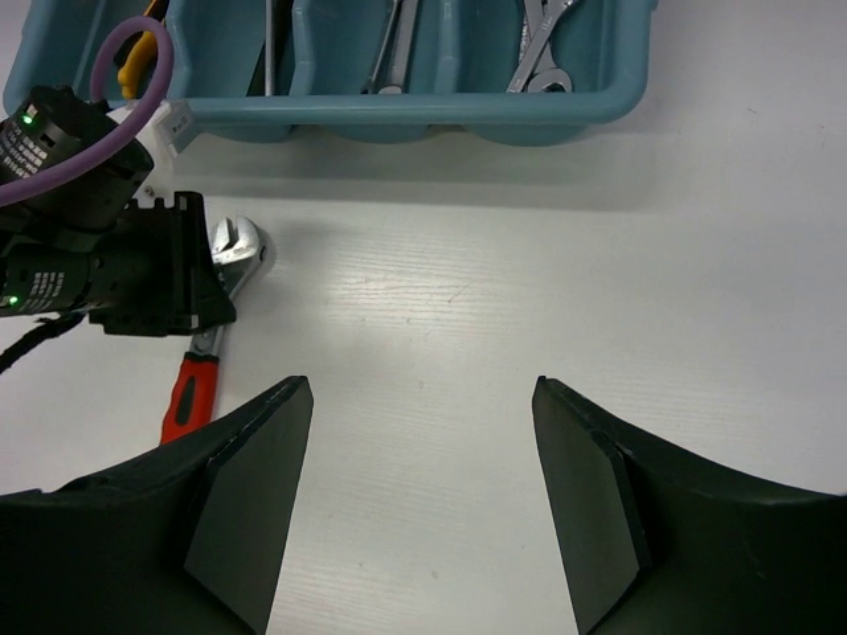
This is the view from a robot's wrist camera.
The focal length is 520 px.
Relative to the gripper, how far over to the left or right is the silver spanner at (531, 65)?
87 millimeters to the right.
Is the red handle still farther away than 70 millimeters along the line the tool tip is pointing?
Yes.
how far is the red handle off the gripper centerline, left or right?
180 millimeters to the left.
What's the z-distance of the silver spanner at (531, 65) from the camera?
Approximately 412 millimeters.
